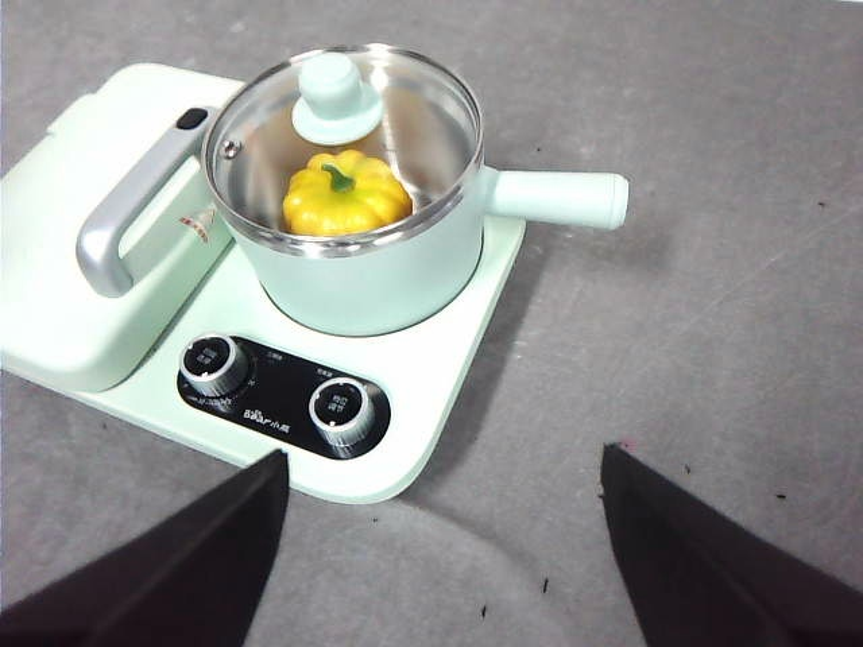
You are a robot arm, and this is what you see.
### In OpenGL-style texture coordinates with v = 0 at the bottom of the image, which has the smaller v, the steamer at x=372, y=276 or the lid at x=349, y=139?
The steamer

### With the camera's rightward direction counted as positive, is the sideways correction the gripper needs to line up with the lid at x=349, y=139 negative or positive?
Negative

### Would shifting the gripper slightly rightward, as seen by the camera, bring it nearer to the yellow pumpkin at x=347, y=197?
No

